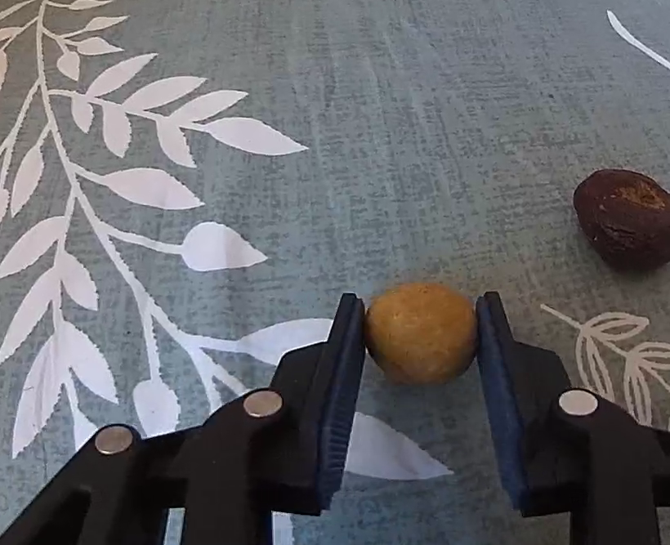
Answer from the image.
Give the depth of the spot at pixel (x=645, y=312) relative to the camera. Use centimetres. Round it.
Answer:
14 cm
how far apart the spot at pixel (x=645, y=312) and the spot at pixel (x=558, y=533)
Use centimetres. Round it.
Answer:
8 cm
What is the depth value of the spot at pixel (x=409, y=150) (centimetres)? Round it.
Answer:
18 cm
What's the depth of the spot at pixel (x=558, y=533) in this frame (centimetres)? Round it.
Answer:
11 cm
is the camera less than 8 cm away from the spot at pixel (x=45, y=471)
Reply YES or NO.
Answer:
NO
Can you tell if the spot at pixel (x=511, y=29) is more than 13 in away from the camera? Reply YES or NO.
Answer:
NO
